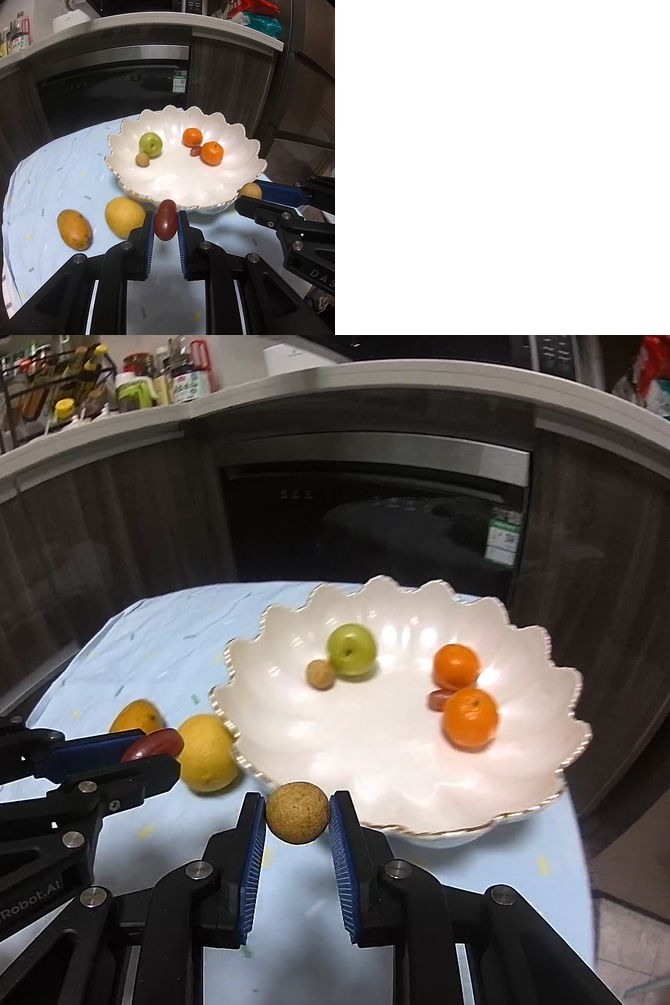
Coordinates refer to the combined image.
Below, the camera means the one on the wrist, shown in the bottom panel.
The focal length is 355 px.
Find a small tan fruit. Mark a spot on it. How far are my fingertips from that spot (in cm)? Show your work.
Where the fingertips would meet: pixel (298, 806), depth ≈ 12.9 cm
Small tan fruit: pixel (296, 812), depth ≈ 11.0 cm
Ahead = object depth − fingertip depth = 11.0 − 12.9 = -1.9 cm
Right of the fingertips ≈ -0.1 cm
Down from the fingertips ≈ -0.4 cm
Distance = √(ahead² + right² + down²) = √((-1.9)² + (-0.1)² + (-0.4)²) = 1.9 cm
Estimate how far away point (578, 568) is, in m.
0.34
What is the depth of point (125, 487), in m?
0.51
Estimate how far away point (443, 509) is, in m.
0.42
